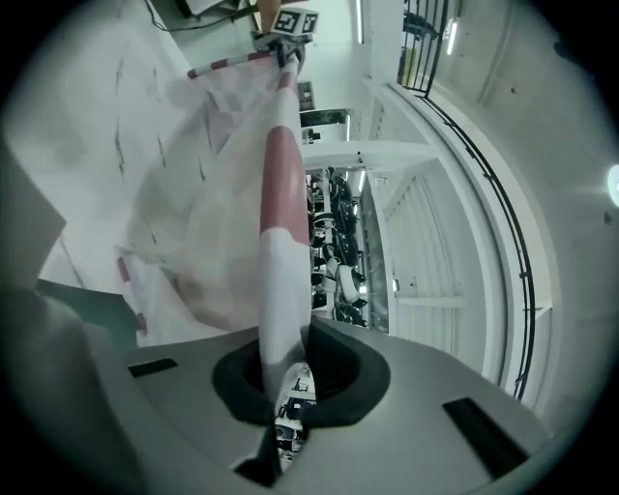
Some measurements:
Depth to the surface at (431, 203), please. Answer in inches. Its depth is about 64.4 in.
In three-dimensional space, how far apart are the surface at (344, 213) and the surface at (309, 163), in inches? About 25.1 in, straight-line.
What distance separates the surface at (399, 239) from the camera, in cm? Its depth is about 269.5 cm.
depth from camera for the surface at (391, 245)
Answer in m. Roughly 3.105 m.
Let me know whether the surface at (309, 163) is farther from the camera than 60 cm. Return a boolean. True
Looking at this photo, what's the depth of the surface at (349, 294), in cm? 100.2 cm, roughly.
